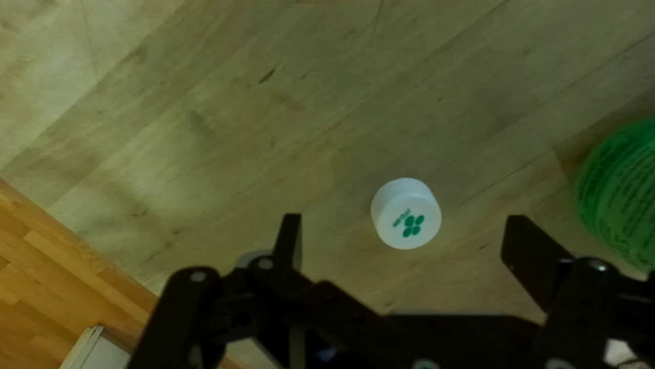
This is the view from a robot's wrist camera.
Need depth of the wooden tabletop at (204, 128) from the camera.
15.8 cm
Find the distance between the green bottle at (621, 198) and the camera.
14.8 cm
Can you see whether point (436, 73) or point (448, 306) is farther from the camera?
Point (448, 306)
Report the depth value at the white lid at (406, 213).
16.5 cm
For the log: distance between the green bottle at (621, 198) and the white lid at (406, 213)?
8.4 cm
